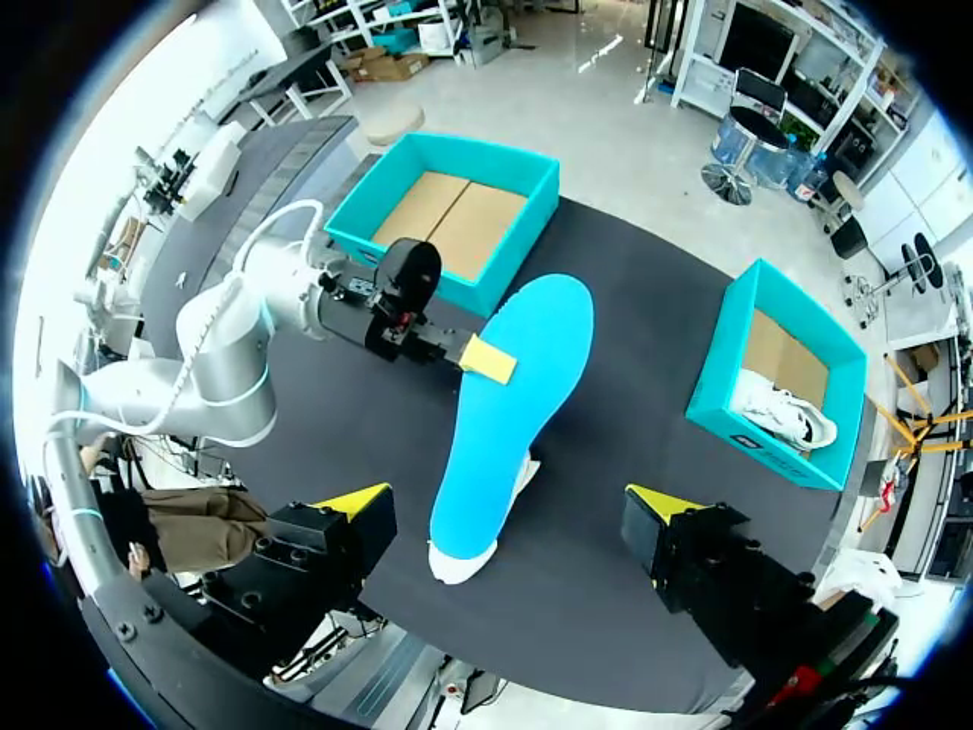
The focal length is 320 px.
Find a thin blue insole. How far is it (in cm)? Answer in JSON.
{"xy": [545, 326], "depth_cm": 25.9}
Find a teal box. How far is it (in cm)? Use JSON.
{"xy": [765, 289], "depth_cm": 46.0}
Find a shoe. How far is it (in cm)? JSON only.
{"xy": [768, 406], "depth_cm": 40.4}
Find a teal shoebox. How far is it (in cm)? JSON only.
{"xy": [478, 198], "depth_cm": 63.4}
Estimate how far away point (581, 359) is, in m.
0.252
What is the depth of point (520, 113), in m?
1.700
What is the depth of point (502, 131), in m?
1.671
